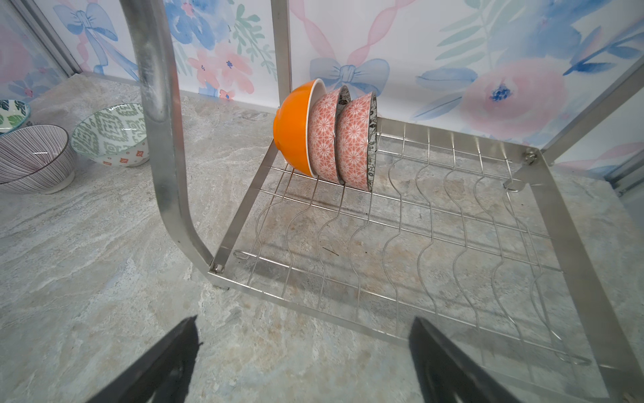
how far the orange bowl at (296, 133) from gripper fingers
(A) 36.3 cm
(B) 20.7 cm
B
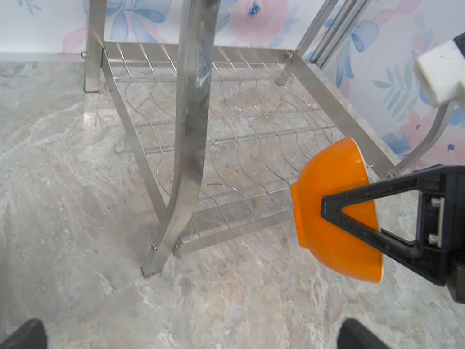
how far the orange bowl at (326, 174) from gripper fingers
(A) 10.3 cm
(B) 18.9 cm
B
